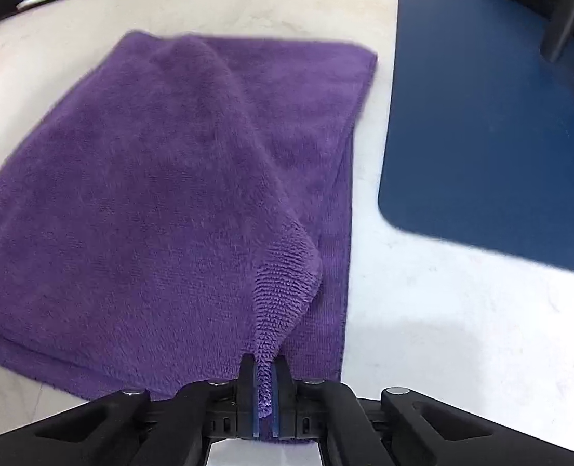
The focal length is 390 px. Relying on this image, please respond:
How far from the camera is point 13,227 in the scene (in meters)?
0.221

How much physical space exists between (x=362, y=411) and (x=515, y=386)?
4.94 inches

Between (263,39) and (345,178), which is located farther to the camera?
(263,39)

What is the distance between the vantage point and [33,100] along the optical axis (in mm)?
328

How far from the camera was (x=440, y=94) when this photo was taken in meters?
0.265

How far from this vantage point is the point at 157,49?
0.313 meters

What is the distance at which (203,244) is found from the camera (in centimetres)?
20.1

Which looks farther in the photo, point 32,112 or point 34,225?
point 32,112

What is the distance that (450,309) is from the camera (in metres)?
0.178

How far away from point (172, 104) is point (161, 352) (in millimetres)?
180

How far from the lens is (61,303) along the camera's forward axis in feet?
0.624

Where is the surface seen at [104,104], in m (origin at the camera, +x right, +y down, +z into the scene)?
(-0.142, -0.106, 0.274)

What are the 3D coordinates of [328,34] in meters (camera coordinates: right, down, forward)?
(0.040, -0.181, 0.320)

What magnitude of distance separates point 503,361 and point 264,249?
0.428ft

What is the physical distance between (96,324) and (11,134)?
0.251 meters

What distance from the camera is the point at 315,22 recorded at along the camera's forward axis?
336 mm
